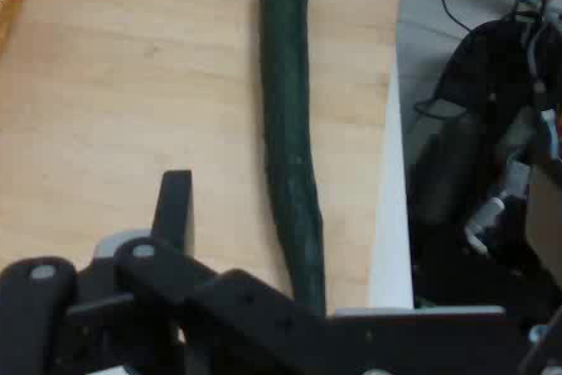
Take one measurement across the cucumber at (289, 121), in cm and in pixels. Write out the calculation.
Real size ~ 3.4 cm
Edges: (263, 123), (309, 120)
Size in pixels = sqrt((309 - 263)**2 + (123 - 120)**2) = 46 px
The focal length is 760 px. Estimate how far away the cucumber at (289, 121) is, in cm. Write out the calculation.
Depth = focal length * real size / size in pixels = 760 * 3.4 / 46 = 56.2 cm
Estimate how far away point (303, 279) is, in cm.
51.0
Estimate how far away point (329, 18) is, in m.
0.632
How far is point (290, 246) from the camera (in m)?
0.521
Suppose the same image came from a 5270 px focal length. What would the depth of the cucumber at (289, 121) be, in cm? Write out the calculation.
Depth = focal length * real size / size in pixels = 5270 * 3.4 / 46 = 389.5 cm
